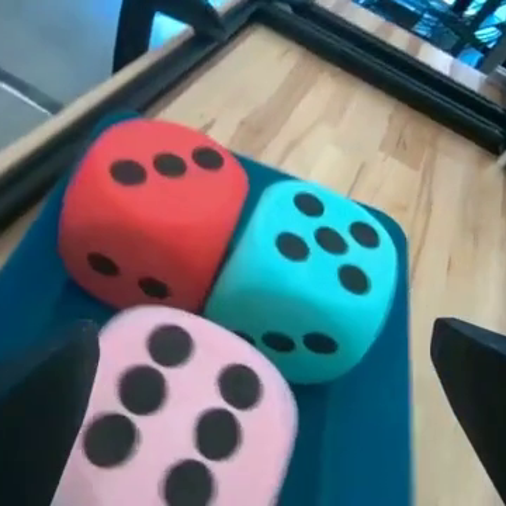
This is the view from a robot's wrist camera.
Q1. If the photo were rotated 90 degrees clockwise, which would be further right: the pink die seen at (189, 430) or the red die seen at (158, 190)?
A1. the red die

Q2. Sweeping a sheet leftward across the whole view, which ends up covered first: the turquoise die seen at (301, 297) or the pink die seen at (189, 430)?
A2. the turquoise die

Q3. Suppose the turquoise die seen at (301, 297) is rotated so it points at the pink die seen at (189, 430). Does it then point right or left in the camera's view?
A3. left

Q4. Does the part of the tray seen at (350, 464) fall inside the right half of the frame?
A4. yes

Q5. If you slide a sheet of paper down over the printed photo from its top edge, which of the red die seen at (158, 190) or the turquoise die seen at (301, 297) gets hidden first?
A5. the red die

